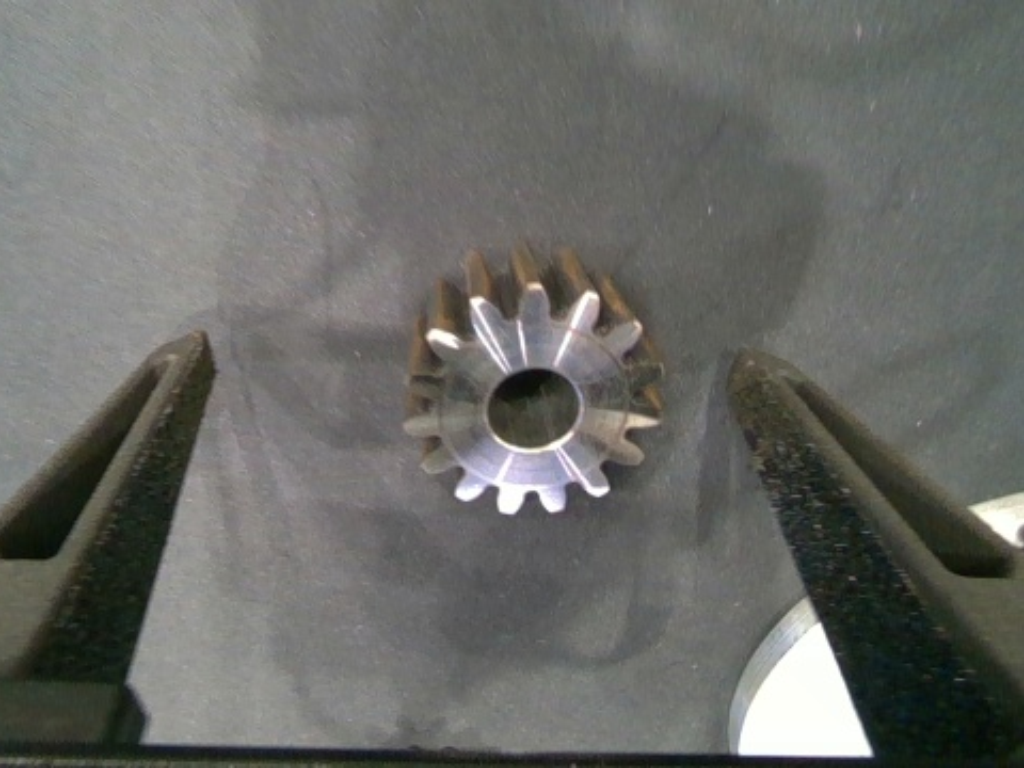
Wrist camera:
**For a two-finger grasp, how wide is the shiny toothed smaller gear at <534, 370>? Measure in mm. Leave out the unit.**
41

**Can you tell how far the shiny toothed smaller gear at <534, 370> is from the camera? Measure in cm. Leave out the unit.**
12.2

